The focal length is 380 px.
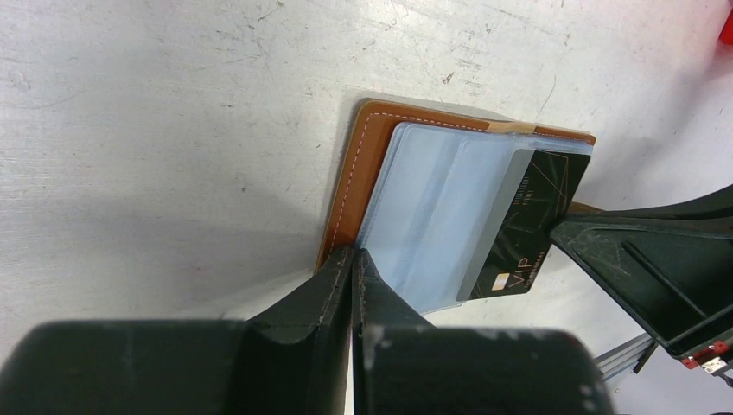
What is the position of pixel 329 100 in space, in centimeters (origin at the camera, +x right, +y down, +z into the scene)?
(-1.1, -3.5, 11.8)

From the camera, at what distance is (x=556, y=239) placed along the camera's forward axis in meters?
0.20

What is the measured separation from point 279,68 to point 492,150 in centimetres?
9.6

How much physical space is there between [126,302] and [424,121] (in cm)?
11.7

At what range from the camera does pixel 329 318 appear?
0.08 m

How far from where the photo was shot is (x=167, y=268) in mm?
118

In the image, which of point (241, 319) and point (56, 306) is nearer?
point (56, 306)

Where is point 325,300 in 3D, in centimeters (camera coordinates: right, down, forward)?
(-0.9, 2.1, 8.9)

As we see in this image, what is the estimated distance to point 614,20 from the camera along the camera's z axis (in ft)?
0.56

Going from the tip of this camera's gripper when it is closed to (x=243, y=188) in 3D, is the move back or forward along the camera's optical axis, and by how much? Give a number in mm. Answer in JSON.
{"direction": "back", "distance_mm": 31}

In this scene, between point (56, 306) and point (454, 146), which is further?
point (454, 146)

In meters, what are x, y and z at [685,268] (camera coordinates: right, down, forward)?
(0.160, 0.028, 0.184)

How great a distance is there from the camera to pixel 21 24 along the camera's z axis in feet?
0.25

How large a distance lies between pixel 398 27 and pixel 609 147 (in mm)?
179

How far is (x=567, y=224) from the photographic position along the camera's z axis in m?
0.20

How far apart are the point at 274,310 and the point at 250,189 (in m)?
0.05

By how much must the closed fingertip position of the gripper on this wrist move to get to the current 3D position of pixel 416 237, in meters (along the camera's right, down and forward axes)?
(0.028, -0.006, 0.013)

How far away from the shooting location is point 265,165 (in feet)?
0.39

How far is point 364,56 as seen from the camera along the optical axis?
0.12 metres

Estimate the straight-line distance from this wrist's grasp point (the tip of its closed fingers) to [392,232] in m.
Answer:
0.02

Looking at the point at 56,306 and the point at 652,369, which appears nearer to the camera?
the point at 56,306

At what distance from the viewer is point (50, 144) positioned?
87 millimetres

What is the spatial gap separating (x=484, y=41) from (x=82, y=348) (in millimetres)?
148

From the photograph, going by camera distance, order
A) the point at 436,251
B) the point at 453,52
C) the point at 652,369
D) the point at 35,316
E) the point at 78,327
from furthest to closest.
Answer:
1. the point at 652,369
2. the point at 436,251
3. the point at 453,52
4. the point at 35,316
5. the point at 78,327

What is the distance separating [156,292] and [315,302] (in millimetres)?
64

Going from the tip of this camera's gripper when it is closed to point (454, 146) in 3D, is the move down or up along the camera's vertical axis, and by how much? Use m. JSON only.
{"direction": "up", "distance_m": 0.043}

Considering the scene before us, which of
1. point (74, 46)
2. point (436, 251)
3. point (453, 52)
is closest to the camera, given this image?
point (74, 46)
